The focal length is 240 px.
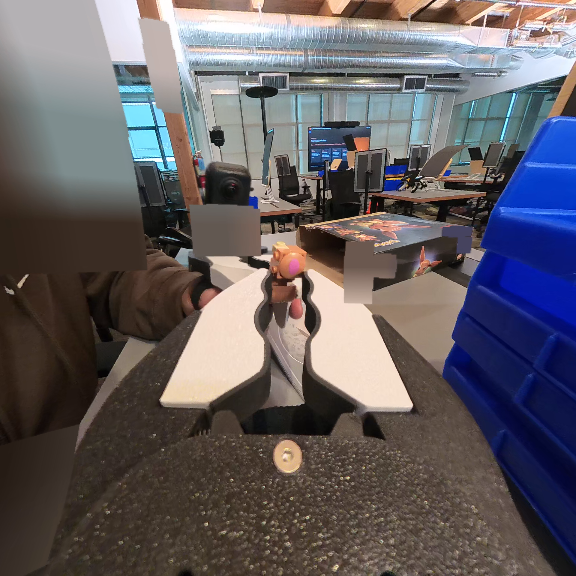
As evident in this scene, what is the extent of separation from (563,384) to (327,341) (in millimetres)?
134

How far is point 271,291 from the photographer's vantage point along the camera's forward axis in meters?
0.125

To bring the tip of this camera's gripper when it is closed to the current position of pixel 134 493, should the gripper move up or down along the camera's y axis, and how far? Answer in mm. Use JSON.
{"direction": "down", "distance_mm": 46}

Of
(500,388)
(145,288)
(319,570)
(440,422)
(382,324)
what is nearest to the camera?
(319,570)

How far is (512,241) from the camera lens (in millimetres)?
144

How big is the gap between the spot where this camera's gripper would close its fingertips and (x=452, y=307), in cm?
35.5

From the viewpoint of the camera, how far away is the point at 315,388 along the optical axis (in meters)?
0.071

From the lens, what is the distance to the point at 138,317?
32.4 cm

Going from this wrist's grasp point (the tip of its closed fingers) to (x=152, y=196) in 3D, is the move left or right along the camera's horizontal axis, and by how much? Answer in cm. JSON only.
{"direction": "left", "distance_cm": 102.8}

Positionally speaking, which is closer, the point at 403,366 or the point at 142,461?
the point at 142,461

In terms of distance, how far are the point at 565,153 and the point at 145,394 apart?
24.5 centimetres

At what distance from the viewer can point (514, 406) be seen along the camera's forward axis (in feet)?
0.524

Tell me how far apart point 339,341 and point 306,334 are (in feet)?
0.775

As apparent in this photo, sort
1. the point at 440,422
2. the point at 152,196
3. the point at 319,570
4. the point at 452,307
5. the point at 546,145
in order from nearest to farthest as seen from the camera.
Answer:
the point at 319,570
the point at 440,422
the point at 546,145
the point at 452,307
the point at 152,196

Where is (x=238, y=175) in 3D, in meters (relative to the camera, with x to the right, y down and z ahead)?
(-0.049, -0.111, 0.240)

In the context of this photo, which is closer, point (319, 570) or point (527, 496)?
point (319, 570)

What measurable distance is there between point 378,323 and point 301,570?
0.070 meters

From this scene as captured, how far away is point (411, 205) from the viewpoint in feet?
11.533

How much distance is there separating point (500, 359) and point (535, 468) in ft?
0.199

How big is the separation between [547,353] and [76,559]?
192 millimetres

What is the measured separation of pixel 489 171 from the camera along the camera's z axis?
12.188 feet

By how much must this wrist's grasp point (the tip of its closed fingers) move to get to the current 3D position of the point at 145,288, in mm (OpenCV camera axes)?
(-190, 9, 177)

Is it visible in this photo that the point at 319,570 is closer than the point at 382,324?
Yes

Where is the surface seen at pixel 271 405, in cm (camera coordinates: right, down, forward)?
(-1.6, 11.8, 24.2)

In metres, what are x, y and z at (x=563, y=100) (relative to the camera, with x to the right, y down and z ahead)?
(0.431, -0.294, 0.378)

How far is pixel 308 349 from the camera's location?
0.079 meters

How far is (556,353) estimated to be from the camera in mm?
124
